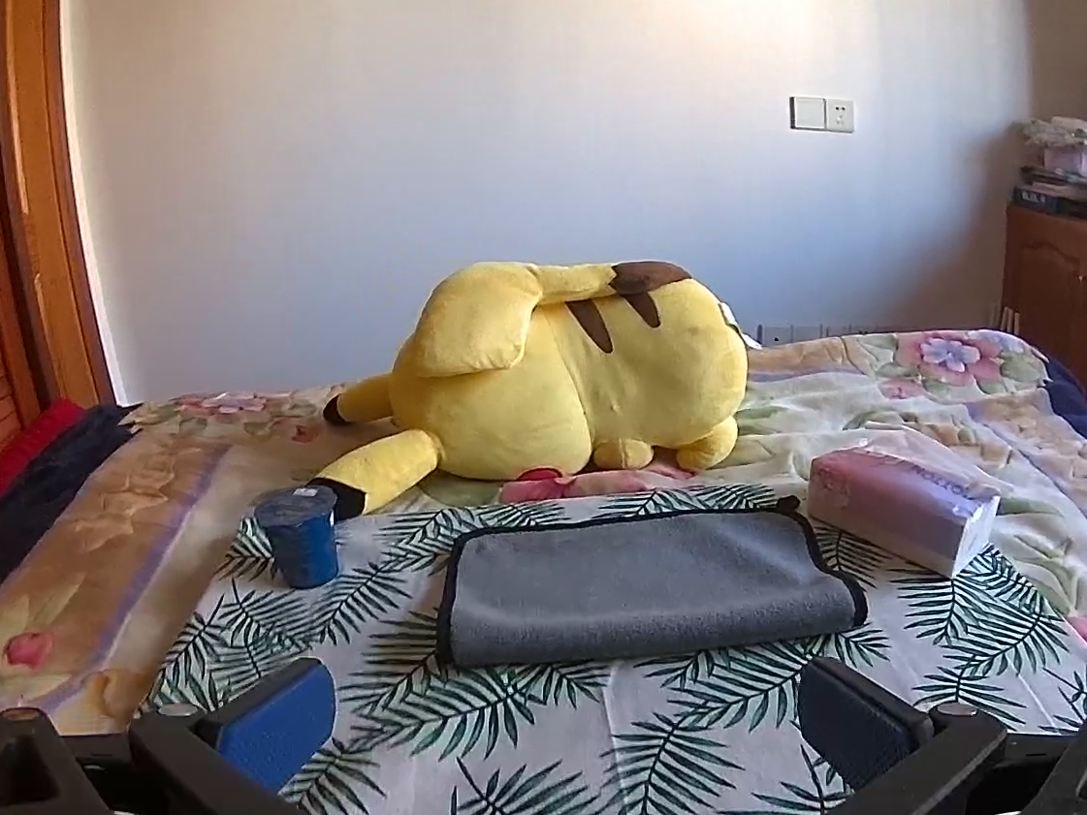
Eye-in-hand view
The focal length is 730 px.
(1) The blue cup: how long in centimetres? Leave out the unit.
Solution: 8.1
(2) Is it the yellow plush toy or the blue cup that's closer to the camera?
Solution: blue cup
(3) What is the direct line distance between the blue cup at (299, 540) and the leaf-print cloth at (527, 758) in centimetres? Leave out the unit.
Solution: 25.8
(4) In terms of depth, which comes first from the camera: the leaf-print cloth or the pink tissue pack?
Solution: leaf-print cloth
